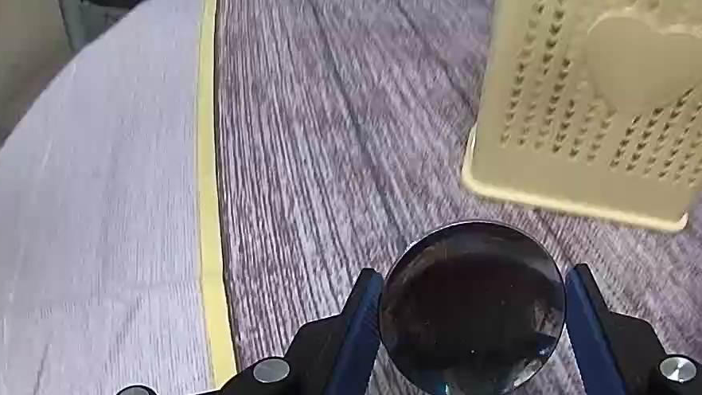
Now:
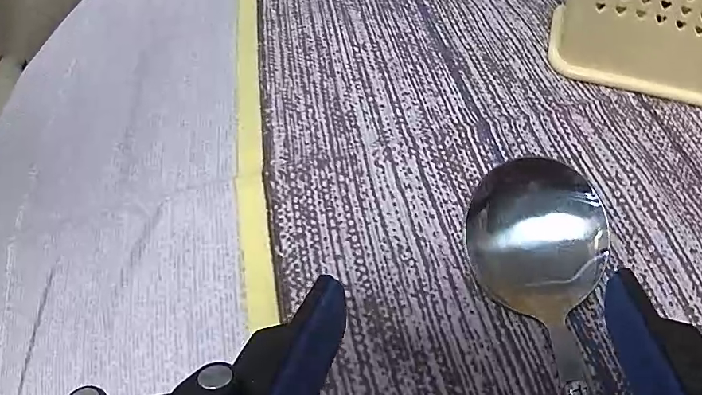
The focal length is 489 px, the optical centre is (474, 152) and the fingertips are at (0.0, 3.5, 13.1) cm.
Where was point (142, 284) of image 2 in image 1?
[127, 363]
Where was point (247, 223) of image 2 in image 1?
[211, 317]
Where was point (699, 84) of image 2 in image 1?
[591, 200]
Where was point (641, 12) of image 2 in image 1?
[538, 144]
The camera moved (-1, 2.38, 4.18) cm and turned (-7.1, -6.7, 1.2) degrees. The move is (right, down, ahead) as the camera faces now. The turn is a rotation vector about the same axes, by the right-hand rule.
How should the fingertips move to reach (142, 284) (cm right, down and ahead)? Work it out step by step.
Match in image 1: (127, 363)
Lens distortion: too large to triangulate
Depth ≈ 13.1 cm
Right of the camera ≈ -11.0 cm
Down from the camera ≈ 4.4 cm
From the fingertips = (right, down, depth) − fingertips = (-11.0, 4.4, 13.1) − (0.0, 3.5, 13.1) = (-11.0, 0.9, 0.0) cm
Would the fingertips close on that exact spot? no
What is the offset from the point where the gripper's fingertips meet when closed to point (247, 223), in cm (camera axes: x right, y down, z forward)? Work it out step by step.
Match in image 1: (211, 317)
Lens distortion: too large to triangulate
Depth ≈ 15.1 cm
Right of the camera ≈ -7.7 cm
Down from the camera ≈ 2.4 cm
From the fingertips = (right, down, depth) − fingertips = (-7.7, 2.4, 15.1) − (0.0, 3.5, 13.1) = (-7.7, -1.1, 2.0) cm
Would the fingertips close on that exact spot? no
